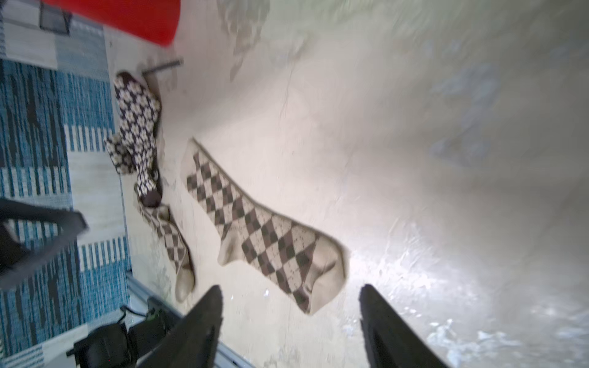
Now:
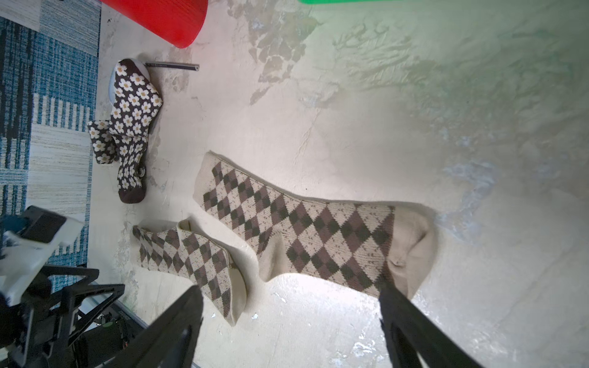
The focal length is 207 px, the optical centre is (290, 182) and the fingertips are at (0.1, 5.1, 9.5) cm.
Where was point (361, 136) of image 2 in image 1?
[337, 81]
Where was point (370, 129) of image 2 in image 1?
[346, 68]
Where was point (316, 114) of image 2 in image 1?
[290, 70]
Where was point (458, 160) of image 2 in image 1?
[449, 72]
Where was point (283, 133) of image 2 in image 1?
[264, 100]
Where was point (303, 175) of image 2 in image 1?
[288, 139]
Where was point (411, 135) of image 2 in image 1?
[391, 60]
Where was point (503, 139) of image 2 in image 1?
[503, 27]
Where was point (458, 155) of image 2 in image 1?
[448, 66]
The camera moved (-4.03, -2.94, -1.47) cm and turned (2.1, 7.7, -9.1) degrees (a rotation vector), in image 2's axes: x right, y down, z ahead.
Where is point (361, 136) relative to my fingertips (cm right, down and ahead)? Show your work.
Same point in image 1: (337, 81)
Lens distortion: small
Without the rotation = (337, 81) rotated by (-2.1, -7.7, 9.1) degrees = (322, 99)
Shift in x = 322 - 361 = -39 px
Pixels from centre = 322 - 290 = 32 px
Depth = (focal length * move right - pixels from centre * move ahead) / shift = (207 * (-4.03) - 32 * (-1.47)) / (-39) = (-834.21 - (-47.04)) / (-39) = -787.17 / (-39) = 20.2 cm
Right of the camera: about 6.9 cm
Down from the camera: about -4.2 cm
From the fingertips = (right, down, depth) - fingertips = (6.9, -4.2, 20.2) - (0.1, 5.1, 9.5) = (6.8, -9.3, 10.7) cm
Between the fingers? no
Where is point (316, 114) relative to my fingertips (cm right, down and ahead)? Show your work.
Same point in image 1: (290, 70)
Lens distortion: small
Without the rotation = (290, 70) rotated by (-2.1, -7.7, 9.1) degrees = (279, 78)
Shift in x = 279 - 316 = -37 px
Pixels from centre = 279 - 290 = -11 px
Depth = (focal length * move right - pixels from centre * move ahead) / shift = (207 * (-4.03) - (-11) * (-1.47)) / (-37) = (-834.21 - 16.17) / (-37) = -850.38 / (-37) = 23.0 cm
Right of the camera: about 2.8 cm
Down from the camera: about -7.1 cm
From the fingertips = (right, down, depth) - fingertips = (2.8, -7.1, 23.0) - (0.1, 5.1, 9.5) = (2.7, -12.2, 13.5) cm
Between the fingers? no
